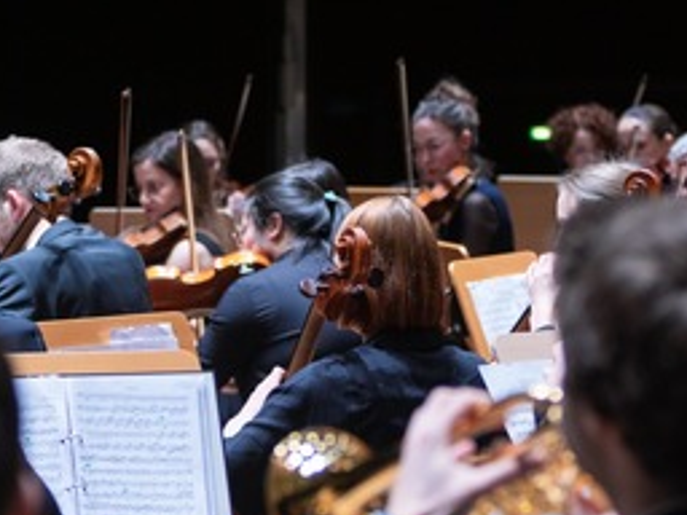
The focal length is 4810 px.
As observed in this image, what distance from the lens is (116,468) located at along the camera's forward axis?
8598 mm

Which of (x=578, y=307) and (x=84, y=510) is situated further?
(x=84, y=510)

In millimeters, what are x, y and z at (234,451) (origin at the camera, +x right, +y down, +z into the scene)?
(-200, 357, 8846)

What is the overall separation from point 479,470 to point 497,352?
4561mm

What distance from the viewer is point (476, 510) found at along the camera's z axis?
4.38 m

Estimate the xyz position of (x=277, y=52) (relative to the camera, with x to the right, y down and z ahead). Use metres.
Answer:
(-0.29, -0.91, 21.33)

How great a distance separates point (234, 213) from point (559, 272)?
33.4 feet

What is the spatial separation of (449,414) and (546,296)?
5.87 meters

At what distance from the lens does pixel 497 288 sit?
1160 centimetres

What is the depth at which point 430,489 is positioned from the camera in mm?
4136

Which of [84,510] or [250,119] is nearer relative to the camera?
[84,510]

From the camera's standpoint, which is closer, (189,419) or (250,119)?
(189,419)

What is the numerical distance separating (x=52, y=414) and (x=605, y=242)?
15.0 ft

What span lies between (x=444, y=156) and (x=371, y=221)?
8.08 metres

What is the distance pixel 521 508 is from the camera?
436 cm

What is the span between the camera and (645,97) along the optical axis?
21.0 meters

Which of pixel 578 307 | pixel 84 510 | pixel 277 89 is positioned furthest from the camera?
pixel 277 89

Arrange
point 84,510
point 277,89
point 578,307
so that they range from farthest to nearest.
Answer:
1. point 277,89
2. point 84,510
3. point 578,307

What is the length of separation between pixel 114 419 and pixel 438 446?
448 centimetres

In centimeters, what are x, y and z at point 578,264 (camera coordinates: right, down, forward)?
(20, 1, 407)

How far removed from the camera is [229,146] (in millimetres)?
20504

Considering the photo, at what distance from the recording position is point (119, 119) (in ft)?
72.5

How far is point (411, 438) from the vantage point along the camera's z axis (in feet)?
13.8
